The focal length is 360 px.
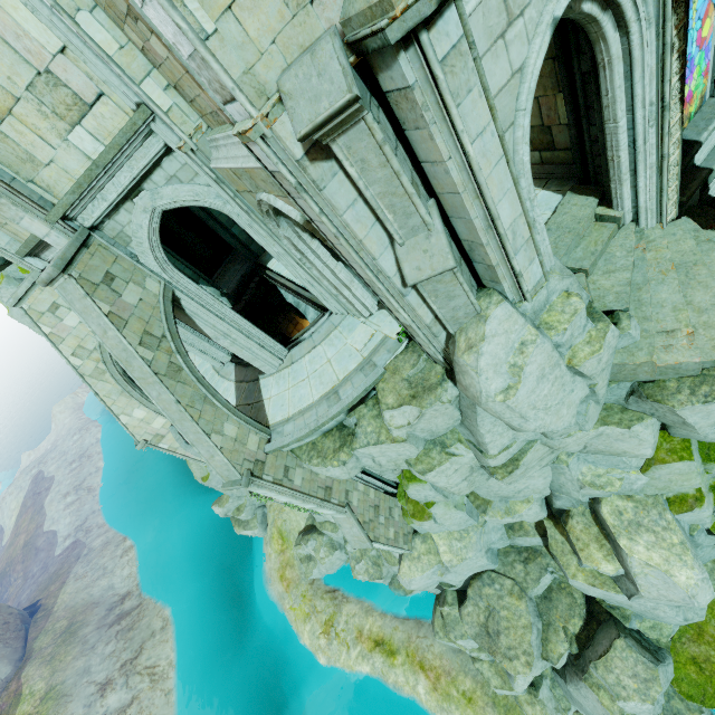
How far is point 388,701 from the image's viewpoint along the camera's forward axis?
63.5 ft

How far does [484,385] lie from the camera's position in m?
6.45

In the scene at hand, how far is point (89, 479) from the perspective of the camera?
5091cm

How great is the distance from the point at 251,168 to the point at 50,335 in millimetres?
10208

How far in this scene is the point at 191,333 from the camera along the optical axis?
13.5 m

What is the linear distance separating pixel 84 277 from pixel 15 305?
505 cm

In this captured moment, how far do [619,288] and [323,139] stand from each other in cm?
694

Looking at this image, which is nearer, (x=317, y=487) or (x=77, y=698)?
(x=317, y=487)

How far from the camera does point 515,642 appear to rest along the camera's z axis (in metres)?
13.3

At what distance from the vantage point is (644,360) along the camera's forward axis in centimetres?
684

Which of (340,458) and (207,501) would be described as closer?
(340,458)

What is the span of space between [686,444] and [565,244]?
6556 mm

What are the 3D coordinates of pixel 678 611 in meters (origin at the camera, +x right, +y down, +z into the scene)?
(10.24, 8.10, 11.40)

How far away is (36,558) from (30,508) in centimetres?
1188

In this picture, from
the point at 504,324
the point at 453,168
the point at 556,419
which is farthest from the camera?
the point at 556,419

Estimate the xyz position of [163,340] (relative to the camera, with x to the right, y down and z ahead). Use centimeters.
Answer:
(-492, -44, 907)

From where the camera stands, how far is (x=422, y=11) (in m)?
3.16

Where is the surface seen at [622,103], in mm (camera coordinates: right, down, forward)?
(4668, -4471, 6289)

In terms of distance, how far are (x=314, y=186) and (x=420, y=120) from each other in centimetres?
157

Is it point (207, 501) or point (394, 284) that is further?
point (207, 501)

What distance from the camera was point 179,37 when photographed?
149 inches

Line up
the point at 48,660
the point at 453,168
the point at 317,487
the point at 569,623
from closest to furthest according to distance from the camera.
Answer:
the point at 453,168, the point at 317,487, the point at 569,623, the point at 48,660

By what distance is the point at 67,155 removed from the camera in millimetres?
7348
